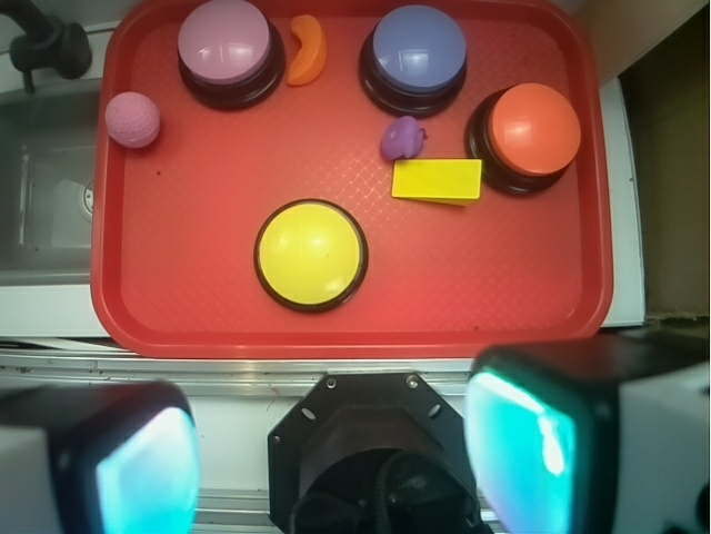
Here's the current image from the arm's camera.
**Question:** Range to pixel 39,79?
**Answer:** 30 centimetres.

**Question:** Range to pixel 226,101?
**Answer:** 29 centimetres.

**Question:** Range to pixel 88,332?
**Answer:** 29 centimetres.

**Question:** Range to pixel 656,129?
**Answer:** 29 centimetres.

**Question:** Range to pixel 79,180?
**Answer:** 30 centimetres.

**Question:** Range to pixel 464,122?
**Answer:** 30 centimetres.

